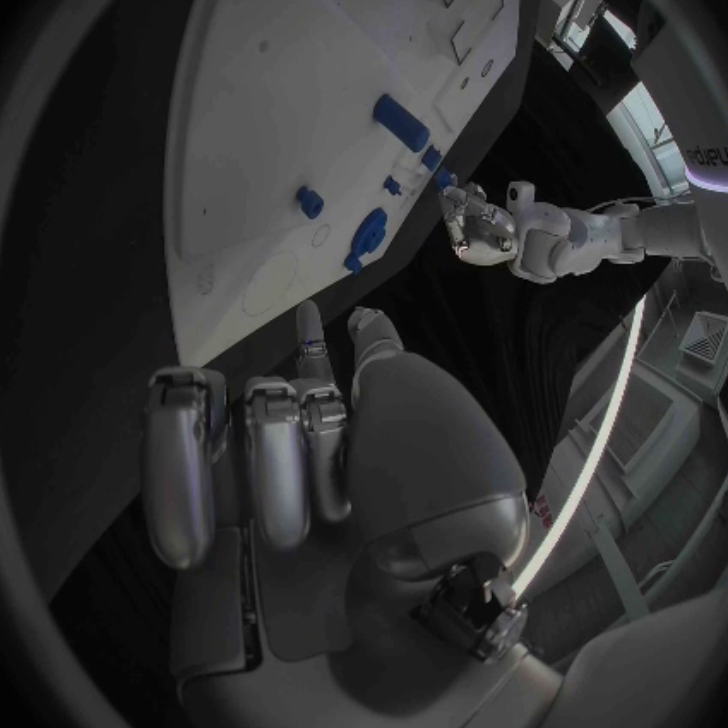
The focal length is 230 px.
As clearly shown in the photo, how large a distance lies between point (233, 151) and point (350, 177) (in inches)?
4.33

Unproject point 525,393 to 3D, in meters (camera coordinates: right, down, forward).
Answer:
(0.779, 0.117, 0.956)

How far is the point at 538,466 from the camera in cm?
97.4

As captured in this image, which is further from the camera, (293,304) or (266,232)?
(293,304)

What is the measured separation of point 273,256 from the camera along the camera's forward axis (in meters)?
0.17

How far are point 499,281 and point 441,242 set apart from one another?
31.8cm

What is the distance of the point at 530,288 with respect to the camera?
0.97 meters

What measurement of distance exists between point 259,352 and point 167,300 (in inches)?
6.62

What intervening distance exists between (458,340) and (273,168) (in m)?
0.98

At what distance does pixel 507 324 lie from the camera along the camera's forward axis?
954mm

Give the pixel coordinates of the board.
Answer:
(271, 101)

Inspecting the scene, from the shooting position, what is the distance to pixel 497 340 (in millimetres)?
948

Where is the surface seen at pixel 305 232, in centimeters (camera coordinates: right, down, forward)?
(-5.1, -9.1, 18.4)

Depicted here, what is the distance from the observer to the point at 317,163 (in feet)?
0.40

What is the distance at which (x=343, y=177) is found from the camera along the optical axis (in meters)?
0.15

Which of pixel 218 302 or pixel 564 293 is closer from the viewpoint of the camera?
pixel 218 302

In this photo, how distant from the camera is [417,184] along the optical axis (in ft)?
1.03

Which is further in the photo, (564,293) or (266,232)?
(564,293)
